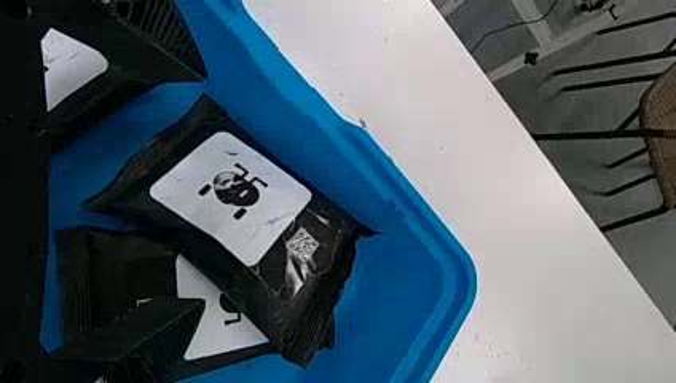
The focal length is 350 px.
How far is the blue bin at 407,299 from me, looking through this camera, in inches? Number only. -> 8.4
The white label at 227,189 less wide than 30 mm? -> no
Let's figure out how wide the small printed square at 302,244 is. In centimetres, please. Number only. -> 1.3
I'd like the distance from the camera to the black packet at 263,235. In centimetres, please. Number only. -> 17.3
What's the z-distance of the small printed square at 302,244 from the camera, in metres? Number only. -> 0.179
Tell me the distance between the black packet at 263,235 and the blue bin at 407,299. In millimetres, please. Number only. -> 100
